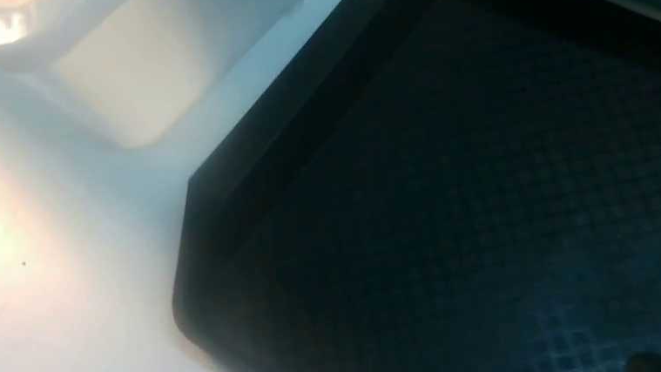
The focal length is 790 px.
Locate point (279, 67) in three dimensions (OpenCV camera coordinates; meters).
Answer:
(-0.031, -0.075, 0.504)

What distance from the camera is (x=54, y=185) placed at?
48.3cm

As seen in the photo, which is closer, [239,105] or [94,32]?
[94,32]

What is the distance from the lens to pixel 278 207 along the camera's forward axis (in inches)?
17.96

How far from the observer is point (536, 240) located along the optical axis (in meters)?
0.424

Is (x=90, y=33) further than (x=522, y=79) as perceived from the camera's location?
No

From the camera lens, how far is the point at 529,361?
0.393m

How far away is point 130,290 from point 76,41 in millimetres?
144

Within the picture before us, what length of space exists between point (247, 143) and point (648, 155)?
0.228m

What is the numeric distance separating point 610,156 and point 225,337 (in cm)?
23.8

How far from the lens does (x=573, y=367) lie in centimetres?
38.8

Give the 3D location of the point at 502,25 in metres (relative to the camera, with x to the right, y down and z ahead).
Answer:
(0.109, -0.102, 0.498)

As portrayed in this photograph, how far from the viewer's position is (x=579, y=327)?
0.398 meters

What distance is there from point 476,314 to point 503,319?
0.014 meters

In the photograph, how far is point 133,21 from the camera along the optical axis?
40.5cm

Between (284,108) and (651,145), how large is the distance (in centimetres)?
21.2

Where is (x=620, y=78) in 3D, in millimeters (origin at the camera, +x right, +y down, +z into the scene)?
(175, -65, 467)

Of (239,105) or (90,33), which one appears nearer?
(90,33)

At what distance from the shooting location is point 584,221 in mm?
426

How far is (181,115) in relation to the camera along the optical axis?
0.495 m

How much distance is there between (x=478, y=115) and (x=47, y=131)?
0.863 ft
